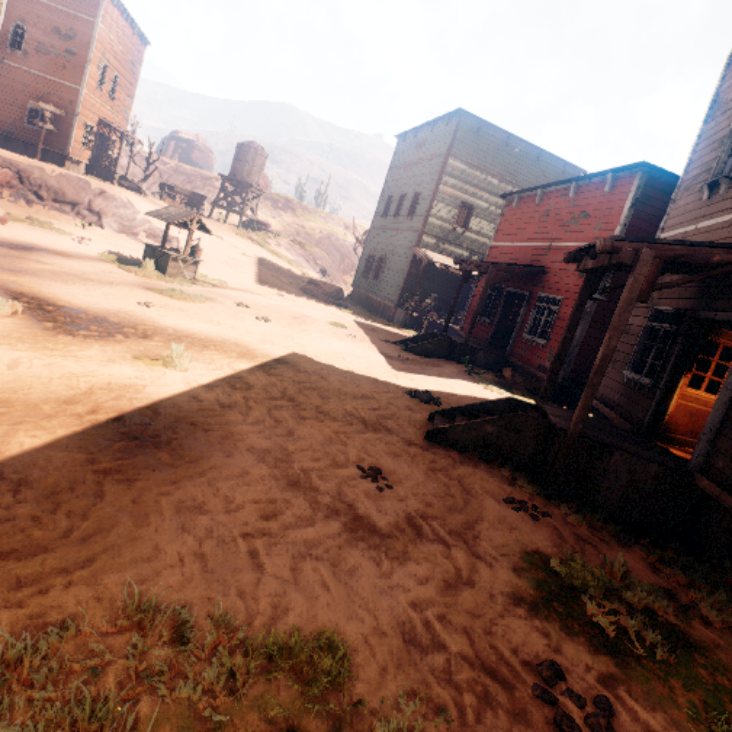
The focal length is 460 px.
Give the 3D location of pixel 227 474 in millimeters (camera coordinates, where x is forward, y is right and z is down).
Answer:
(4598, -1354, 1030)

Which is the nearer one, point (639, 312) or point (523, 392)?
point (639, 312)

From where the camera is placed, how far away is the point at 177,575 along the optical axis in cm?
322

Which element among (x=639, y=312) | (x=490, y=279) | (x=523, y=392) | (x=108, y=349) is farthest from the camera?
(x=490, y=279)

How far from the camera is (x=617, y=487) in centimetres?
679

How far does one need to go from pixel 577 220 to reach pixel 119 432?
14177 mm

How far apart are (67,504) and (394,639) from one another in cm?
256

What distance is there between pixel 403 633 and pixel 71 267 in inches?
487

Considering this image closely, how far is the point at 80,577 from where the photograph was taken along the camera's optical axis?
9.71 feet

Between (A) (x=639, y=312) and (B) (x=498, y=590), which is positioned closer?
(B) (x=498, y=590)

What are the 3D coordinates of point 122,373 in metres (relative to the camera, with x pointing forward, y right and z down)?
(6.10, -3.21, 0.08)

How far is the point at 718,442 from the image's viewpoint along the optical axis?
256 inches

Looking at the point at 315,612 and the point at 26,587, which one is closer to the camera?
the point at 26,587

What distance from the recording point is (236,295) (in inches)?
622

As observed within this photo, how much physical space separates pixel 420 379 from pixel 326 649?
29.8ft

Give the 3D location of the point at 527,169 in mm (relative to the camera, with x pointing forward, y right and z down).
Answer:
(24124, 8611, -10566)

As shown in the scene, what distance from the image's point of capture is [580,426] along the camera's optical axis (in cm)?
662

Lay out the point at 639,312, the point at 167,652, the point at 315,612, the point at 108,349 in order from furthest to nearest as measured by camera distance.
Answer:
the point at 639,312, the point at 108,349, the point at 315,612, the point at 167,652

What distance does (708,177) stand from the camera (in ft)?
29.9

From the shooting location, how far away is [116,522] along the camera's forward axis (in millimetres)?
3535

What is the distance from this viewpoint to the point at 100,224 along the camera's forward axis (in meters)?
22.3

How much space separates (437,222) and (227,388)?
1916cm

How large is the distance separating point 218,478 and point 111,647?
1903 mm
